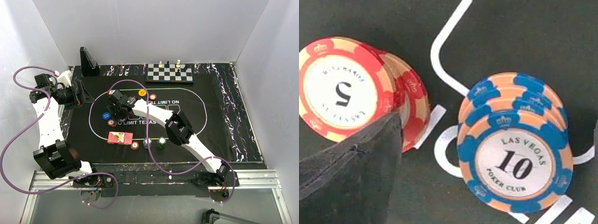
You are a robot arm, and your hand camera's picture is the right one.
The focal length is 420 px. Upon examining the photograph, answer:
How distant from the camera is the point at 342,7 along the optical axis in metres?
0.16

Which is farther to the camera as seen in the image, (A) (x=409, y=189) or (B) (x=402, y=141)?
(A) (x=409, y=189)

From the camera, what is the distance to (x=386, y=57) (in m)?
0.15

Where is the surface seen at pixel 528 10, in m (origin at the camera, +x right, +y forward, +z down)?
(0.027, 0.138, -0.034)

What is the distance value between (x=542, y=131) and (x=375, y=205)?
5.7 centimetres

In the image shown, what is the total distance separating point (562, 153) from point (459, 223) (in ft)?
0.20

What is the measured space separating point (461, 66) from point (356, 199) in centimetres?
6.3

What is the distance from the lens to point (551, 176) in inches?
5.73

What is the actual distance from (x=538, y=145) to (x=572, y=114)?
0.02 metres

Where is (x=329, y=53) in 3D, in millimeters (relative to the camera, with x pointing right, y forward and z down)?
(-40, 149, -20)

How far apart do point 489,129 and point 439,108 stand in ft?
0.08

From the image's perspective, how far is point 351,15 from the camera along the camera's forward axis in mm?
156

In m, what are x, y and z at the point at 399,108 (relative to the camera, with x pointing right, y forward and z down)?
(-0.017, 0.154, -0.002)

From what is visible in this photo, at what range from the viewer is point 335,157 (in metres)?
0.11

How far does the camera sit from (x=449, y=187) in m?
0.17

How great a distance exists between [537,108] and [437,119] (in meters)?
0.04

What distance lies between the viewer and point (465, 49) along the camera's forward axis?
15.0 centimetres

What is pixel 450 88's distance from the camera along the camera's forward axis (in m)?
0.16

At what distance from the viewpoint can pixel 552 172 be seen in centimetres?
14.5
